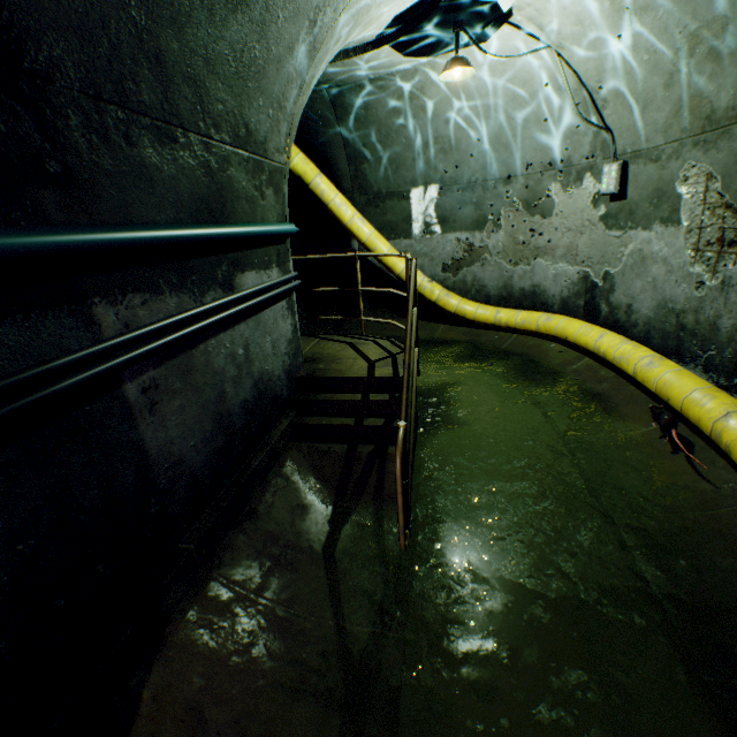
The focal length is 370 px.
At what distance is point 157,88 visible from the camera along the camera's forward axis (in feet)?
6.66

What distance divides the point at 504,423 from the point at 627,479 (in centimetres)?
158

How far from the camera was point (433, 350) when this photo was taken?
7551 mm

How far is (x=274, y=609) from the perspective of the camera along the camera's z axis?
2.45 meters

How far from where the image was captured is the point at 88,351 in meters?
1.67

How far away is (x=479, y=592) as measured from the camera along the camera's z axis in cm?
273

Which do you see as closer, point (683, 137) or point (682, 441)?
point (682, 441)

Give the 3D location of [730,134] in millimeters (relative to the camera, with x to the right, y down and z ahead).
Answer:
(3484, -2254, 3545)

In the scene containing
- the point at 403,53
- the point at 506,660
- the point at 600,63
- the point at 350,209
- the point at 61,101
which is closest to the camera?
the point at 61,101

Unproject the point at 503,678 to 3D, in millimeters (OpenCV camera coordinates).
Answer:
(810, 1859, 2207)

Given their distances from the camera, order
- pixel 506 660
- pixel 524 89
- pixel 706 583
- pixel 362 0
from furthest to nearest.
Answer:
pixel 524 89
pixel 362 0
pixel 706 583
pixel 506 660

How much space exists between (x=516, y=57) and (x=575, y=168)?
1954 millimetres

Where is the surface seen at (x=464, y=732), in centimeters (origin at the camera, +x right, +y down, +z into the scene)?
(52, 197, 199)

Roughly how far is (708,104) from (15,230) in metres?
5.66

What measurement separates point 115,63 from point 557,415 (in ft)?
17.0

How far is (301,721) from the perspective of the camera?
195 centimetres

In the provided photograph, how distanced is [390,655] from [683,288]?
4989mm

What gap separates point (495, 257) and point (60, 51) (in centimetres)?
716

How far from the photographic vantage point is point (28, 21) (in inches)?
54.7

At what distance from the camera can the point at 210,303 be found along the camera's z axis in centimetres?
260

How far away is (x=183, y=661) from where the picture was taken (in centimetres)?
204

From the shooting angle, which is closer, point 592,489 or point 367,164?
point 592,489

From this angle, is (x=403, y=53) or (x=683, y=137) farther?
(x=403, y=53)
